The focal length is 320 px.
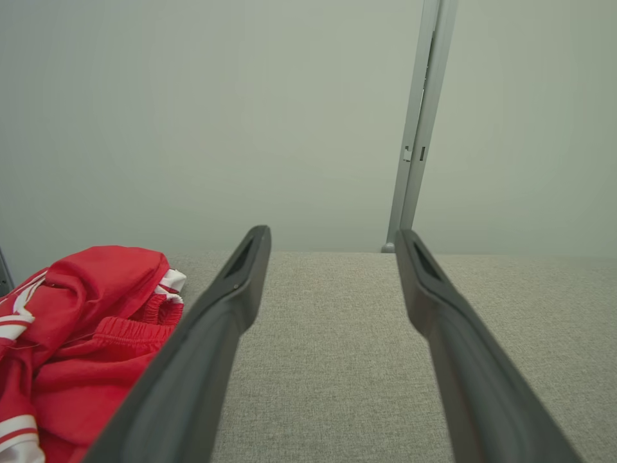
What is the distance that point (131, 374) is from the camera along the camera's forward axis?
20.1 cm

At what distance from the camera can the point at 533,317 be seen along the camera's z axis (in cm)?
34.6

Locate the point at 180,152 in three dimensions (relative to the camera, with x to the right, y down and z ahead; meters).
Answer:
(-0.242, -0.151, 0.602)

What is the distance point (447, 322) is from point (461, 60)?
2.261ft

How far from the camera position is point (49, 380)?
0.656ft

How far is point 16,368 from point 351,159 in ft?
1.94

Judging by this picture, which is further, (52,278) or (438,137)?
(438,137)

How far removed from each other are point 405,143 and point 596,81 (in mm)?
450

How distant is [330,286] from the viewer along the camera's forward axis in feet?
1.26

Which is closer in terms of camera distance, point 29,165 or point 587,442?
point 587,442

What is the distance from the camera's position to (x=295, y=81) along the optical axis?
0.57 m

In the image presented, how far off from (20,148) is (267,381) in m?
0.62

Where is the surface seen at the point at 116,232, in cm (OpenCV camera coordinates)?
(-39.3, 0.2, 65.4)

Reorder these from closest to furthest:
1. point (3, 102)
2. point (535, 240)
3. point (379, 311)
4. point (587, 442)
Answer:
point (587, 442)
point (379, 311)
point (3, 102)
point (535, 240)

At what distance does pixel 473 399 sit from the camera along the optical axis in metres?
0.06

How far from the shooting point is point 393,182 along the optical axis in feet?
2.27

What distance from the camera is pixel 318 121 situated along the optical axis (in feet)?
2.02

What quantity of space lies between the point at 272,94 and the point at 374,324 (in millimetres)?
453

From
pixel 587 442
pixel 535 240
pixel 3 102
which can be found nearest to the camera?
pixel 587 442

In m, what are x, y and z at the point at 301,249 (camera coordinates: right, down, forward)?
(-0.017, 0.041, 0.742)

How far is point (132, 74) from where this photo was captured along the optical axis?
1.715 ft

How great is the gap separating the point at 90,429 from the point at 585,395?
37.4cm

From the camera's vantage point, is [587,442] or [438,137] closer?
[587,442]
